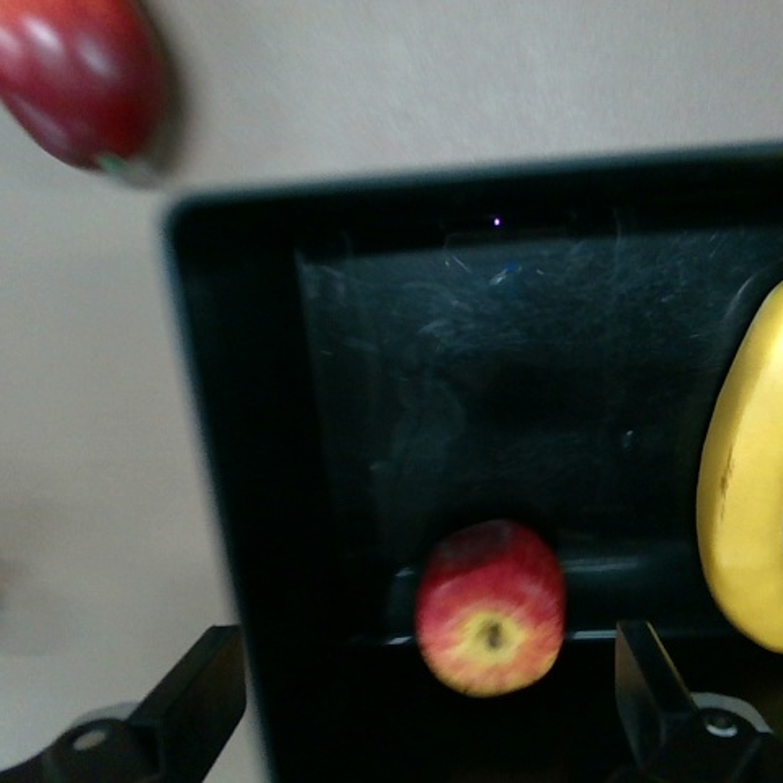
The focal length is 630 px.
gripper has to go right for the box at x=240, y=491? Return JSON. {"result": false}
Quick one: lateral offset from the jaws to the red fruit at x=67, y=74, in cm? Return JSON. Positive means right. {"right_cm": -13.8}
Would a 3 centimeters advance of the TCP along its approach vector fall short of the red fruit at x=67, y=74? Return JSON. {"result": true}
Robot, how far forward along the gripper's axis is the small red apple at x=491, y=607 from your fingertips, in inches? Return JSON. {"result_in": 3.8}
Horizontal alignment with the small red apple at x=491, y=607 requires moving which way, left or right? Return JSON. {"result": "right"}
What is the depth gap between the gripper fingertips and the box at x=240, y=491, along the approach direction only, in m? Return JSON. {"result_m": 0.071}
